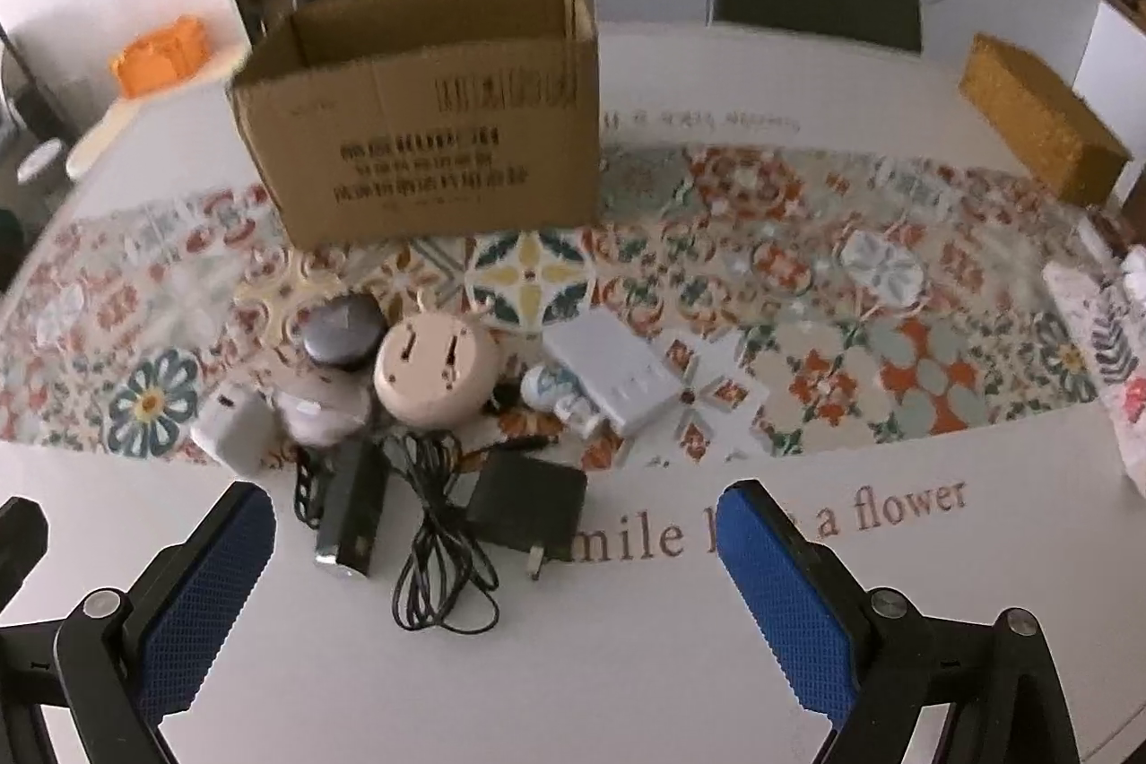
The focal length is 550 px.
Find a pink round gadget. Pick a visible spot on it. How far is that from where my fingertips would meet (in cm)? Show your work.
Where the fingertips would meet: at (499, 484), depth ~ 12.9 cm
Pink round gadget: at (435, 374), depth ~ 29.2 cm
Ahead = object depth - fingertip depth = 29.2 - 12.9 = 16.3 cm
Right of the fingertips ~ -3.2 cm
Down from the fingertips ~ -1.4 cm
Straight-line distance = sqrt(ahead**2 + right**2 + down**2) = sqrt(16.3**2 + (-3.2)**2 + (-1.4)**2) = 16.7 cm
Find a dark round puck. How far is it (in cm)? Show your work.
Pixel: (342, 327)
Edges: (306, 352), (385, 316)
Apparent span = sqrt((385 - 306)**2 + (352 - 316)**2) = 87 px
Physical span ~ 5.4 cm
Distance = focal length * physical span / apparent span = 550 * 5.4 / 87 = 34.1 cm
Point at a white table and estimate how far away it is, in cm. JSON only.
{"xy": [532, 683], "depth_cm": 22.1}
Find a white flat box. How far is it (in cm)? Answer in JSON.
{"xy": [612, 378], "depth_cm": 29.2}
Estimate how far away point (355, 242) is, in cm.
40.2
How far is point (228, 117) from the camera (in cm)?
58.6
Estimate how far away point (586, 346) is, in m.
0.307
